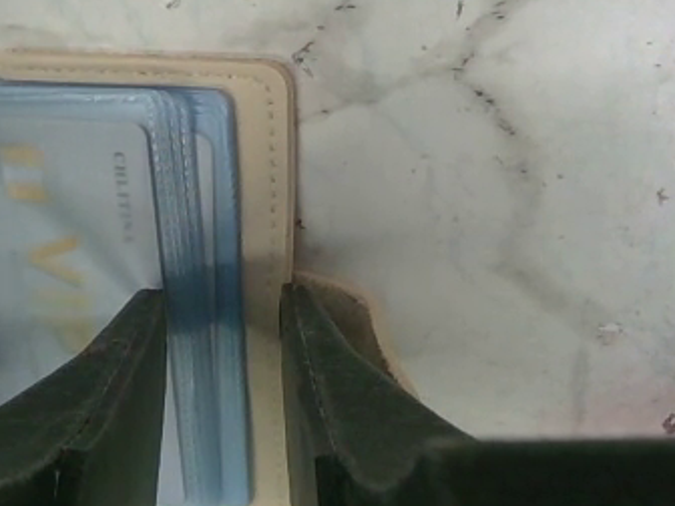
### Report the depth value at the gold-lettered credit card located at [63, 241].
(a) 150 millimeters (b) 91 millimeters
a

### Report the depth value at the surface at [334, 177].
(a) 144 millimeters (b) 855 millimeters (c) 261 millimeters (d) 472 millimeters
a

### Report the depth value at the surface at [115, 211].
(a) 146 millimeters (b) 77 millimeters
a

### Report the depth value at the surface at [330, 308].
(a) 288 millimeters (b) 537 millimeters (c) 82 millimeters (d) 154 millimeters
d

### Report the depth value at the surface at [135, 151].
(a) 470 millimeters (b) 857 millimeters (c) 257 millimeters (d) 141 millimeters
d

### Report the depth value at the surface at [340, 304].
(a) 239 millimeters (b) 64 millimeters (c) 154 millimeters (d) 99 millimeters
c

